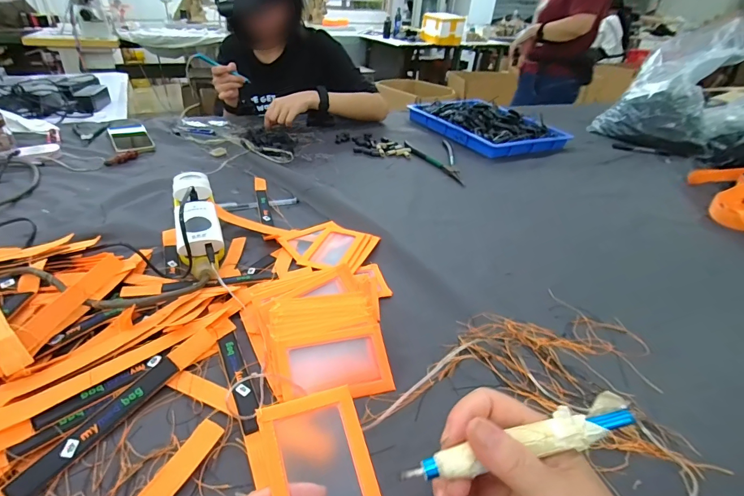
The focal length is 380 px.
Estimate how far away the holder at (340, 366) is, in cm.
35.7
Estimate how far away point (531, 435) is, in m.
0.211
